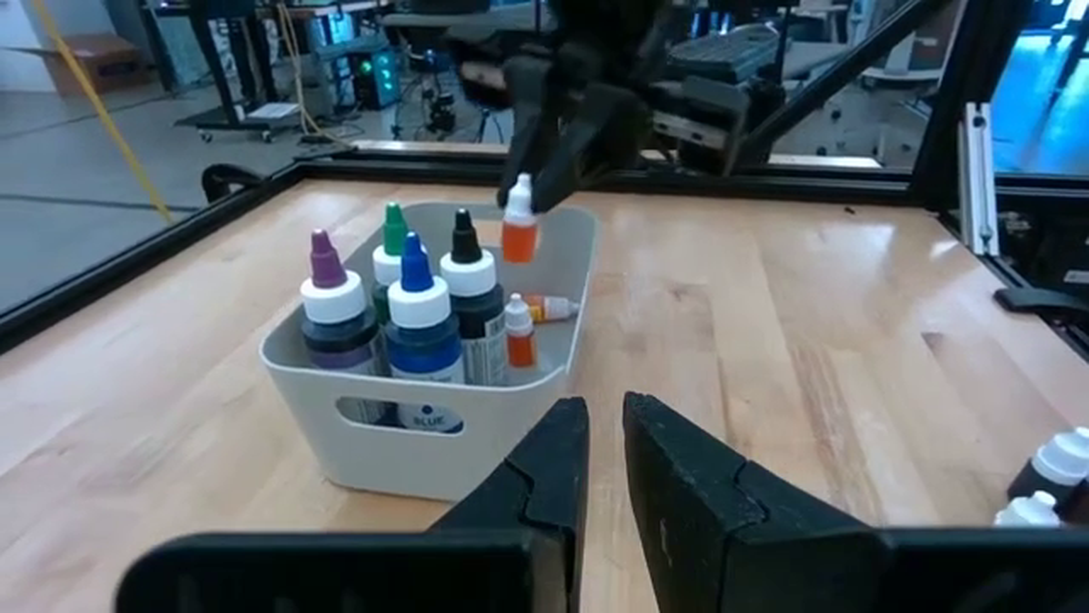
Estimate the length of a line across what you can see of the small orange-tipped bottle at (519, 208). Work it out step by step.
Physical size: about 4.7 cm
Endpoints: (519, 174), (519, 263)
Size in the image = 263 - 174 = 89 px
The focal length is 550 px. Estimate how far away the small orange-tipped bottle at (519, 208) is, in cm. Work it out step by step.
Distance from the camera = focal length * physical size / size in the image = 550 * 4.7 / 89 = 29.0 cm
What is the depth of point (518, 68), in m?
0.304
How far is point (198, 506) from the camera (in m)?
0.274
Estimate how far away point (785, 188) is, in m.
0.607
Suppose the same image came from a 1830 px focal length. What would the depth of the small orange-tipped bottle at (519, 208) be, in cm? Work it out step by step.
Distance from the camera = focal length * physical size / size in the image = 1830 * 4.7 / 89 = 96.6 cm
